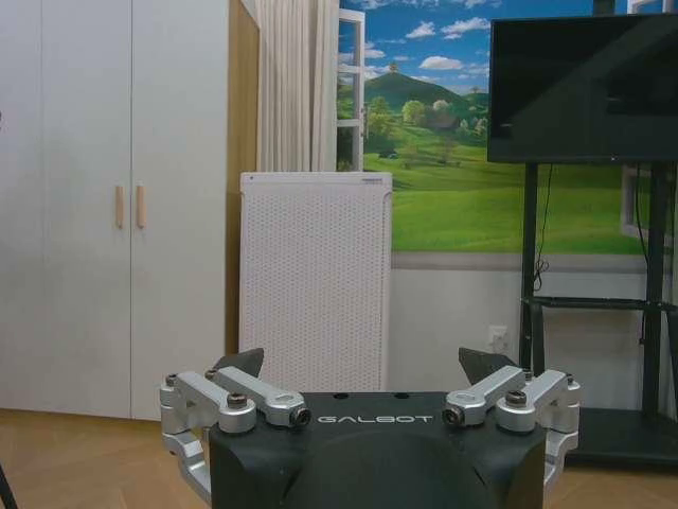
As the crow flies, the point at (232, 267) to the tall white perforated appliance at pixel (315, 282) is 0.36 m.
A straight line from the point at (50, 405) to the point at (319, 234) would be 1.35 m long.
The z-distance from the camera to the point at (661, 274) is 1.72 m.
